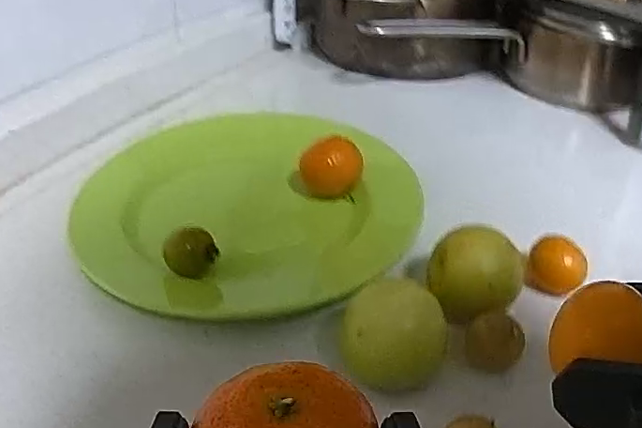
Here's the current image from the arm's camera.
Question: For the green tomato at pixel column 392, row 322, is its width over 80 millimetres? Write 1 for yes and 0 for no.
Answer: 0

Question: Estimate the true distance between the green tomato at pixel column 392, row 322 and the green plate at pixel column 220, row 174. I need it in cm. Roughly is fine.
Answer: That's roughly 21 centimetres.

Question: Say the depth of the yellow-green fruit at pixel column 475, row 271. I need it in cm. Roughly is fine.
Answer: 26 centimetres from the camera.

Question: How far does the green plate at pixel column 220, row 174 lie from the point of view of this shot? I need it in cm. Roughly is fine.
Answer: Estimated at 40 centimetres.

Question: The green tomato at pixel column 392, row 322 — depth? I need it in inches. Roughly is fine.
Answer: Depth: 9 inches.

